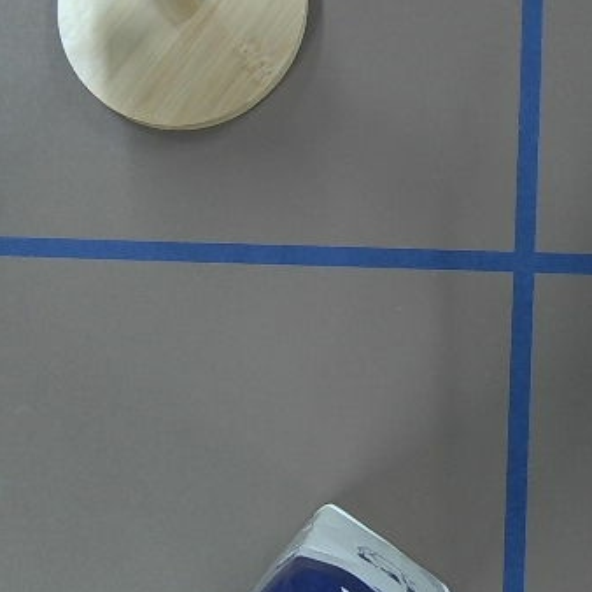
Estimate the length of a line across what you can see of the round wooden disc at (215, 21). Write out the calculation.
Physical size ≈ 12.5 cm
Edge pixels: (58, 21), (305, 21)
Apparent size = 305 − 58 = 247 px
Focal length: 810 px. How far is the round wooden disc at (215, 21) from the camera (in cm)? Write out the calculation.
Distance from the camera = focal length × physical size / apparent size = 810 × 12.5 / 247 = 41.0 cm
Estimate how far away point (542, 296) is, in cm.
39.7
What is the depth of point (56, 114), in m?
0.421
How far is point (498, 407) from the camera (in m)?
0.397
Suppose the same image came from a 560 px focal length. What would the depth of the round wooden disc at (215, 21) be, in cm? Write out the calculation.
Distance from the camera = focal length × physical size / apparent size = 560 × 12.5 / 247 = 28.3 cm
